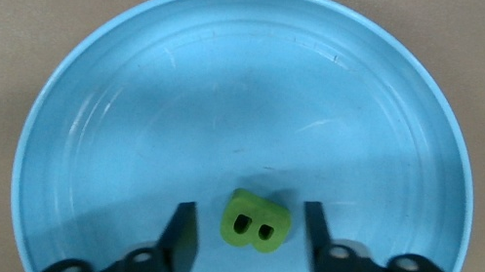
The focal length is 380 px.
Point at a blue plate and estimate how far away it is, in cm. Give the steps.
Position in the image: (217, 89)
Opposite edges: (17, 153), (465, 147)
Size in the image = √((465 − 17)² + (153 − 147)²) = 448 px
Actual size ≈ 19.5 cm
Distance from the camera = focal length × actual size ÷ size in the image = 380 × 19.5 ÷ 448 = 16.5 cm
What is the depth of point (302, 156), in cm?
18.0
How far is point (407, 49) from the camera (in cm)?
17.4
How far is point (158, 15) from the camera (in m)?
0.156
